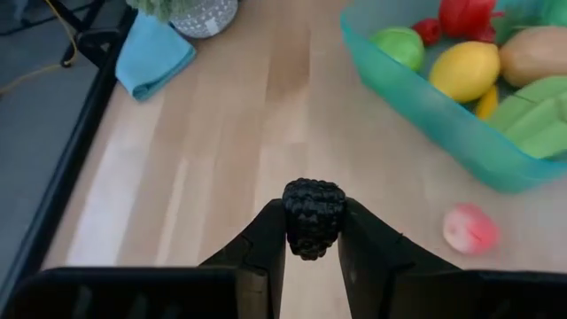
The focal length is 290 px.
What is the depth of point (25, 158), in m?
1.85
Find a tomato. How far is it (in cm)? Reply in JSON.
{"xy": [428, 27], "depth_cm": 25.7}
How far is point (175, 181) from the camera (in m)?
0.29
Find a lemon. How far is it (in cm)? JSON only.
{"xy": [465, 70], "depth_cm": 20.5}
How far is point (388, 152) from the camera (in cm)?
23.7
